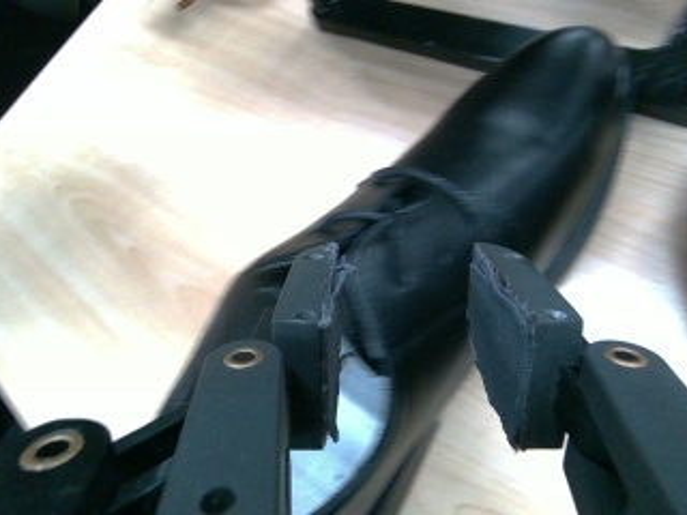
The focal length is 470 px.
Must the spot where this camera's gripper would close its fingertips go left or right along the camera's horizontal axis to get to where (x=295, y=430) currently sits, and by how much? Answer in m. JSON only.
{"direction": "left", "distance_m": 0.023}

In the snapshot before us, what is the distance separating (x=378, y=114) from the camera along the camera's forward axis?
29.2cm

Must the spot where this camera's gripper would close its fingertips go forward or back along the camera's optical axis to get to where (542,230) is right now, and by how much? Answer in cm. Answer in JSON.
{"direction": "forward", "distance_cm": 5.6}

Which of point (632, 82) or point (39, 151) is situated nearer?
point (632, 82)

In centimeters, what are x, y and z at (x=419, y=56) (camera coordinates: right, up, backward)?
(5.0, 13.0, -29.8)

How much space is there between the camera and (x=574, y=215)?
189mm

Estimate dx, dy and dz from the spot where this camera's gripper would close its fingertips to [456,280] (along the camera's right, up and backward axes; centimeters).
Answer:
(1.8, 0.2, -2.3)

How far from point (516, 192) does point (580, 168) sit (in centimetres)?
4.1

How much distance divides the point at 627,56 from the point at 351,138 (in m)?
0.157

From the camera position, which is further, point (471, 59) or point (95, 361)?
point (95, 361)

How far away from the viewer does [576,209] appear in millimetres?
189

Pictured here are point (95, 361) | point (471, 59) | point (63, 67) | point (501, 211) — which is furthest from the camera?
point (63, 67)

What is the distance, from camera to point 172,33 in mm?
413

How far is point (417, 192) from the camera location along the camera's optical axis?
156mm

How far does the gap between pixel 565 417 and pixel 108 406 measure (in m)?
0.284

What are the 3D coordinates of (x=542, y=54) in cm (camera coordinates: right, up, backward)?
(9.0, 9.2, -20.7)

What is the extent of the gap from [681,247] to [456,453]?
0.136 meters

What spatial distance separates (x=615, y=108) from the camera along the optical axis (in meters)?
0.202

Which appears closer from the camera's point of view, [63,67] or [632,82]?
[632,82]

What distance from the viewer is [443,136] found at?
0.188 metres

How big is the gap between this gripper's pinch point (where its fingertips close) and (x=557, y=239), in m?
0.101

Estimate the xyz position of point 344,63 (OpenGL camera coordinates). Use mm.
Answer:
(1, 134, -321)

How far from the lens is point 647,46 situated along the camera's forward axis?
240mm

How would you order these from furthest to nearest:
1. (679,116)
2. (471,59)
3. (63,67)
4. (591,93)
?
1. (63,67)
2. (471,59)
3. (679,116)
4. (591,93)

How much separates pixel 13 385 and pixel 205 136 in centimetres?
21.4

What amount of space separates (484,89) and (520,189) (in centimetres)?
6.6

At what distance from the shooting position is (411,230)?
0.460 ft
